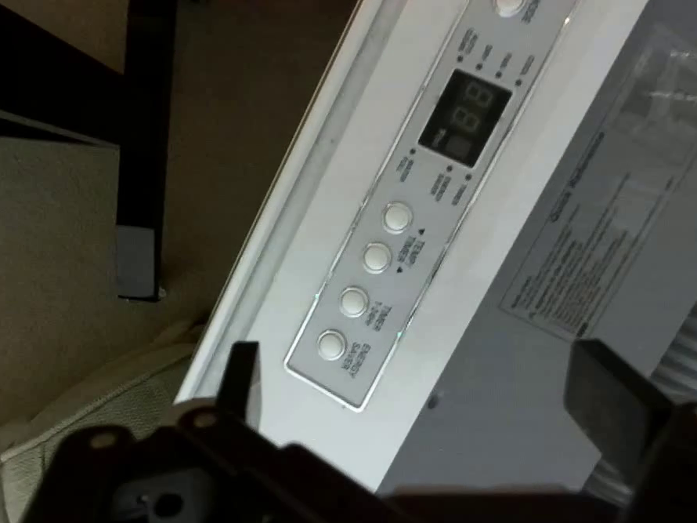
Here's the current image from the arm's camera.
<question>Which way, left or right, should the lowest visible button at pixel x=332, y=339 be dragged across the image to reach the dark display?</question>
<answer>right</answer>
<question>Would the dark display be too wide for fingers opened to 4 centimeters?</question>
<answer>no</answer>
<question>If someone slid the dark display over to the lowest visible button, would it travel up or down in the frame?</question>
<answer>down</answer>
